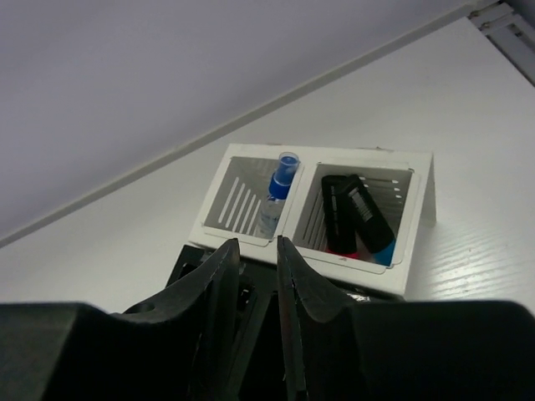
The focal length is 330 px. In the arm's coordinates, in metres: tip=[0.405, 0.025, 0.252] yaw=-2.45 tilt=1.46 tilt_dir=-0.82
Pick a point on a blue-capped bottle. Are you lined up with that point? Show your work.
Blue-capped bottle: at (270, 212)
Going straight down, the gripper lands at: (367, 334)
Gap right in the picture ≈ -0.052 m
Gap up in the picture ≈ 0.095 m
Picture right, in the arm's axes = (cos(yaw), sin(yaw)) = (cos(-2.45), sin(-2.45)) = (-0.770, -0.638)
Picture up, in the arm's axes = (-sin(yaw), cos(yaw)) = (0.638, -0.770)
Move = gap right · picture right + gap up · picture up = -0.052 · (-0.770, -0.638) + 0.095 · (0.638, -0.770) = (0.101, -0.040) m
Target = tip + move = (0.405, 0.025) + (0.101, -0.040) = (0.506, -0.015) m
Distance to move = √(0.101² + (-0.040)²) = 0.109 m
Lined up (within 0.02 m)? 0.109 ≥ 0.02, so no
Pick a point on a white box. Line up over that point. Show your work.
White box: at (398, 179)
Going straight down, the gripper lands at: (367, 334)
Gap right in the picture ≈ 0.064 m
Gap up in the picture ≈ 0.085 m
Picture right, in the arm's axes = (cos(yaw), sin(yaw)) = (cos(-2.45), sin(-2.45)) = (-0.770, -0.638)
Picture up, in the arm's axes = (-sin(yaw), cos(yaw)) = (0.638, -0.770)
Move = gap right · picture right + gap up · picture up = 0.064 · (-0.770, -0.638) + 0.085 · (0.638, -0.770) = (0.005, -0.106) m
Target = tip + move = (0.405, 0.025) + (0.005, -0.106) = (0.410, -0.081) m
Distance to move = √(0.005² + (-0.106)²) = 0.106 m
Lined up to begin with (within 0.02 m)? 0.106 ≥ 0.02, so no
